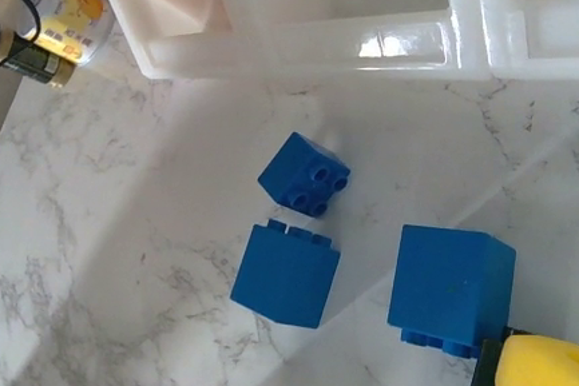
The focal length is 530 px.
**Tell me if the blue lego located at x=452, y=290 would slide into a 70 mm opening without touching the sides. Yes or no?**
yes

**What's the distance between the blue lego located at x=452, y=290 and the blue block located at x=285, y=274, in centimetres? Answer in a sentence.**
distance from the blue lego located at x=452, y=290 to the blue block located at x=285, y=274 is roughly 7.5 cm

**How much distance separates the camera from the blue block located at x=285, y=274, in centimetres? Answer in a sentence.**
The distance between the lens and the blue block located at x=285, y=274 is 23.4 cm.

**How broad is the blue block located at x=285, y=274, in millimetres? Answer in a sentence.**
Edge to edge, the blue block located at x=285, y=274 spans 44 mm.

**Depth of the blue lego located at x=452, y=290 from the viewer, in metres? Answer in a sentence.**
From where the picture was taken, the blue lego located at x=452, y=290 is about 0.181 m away.

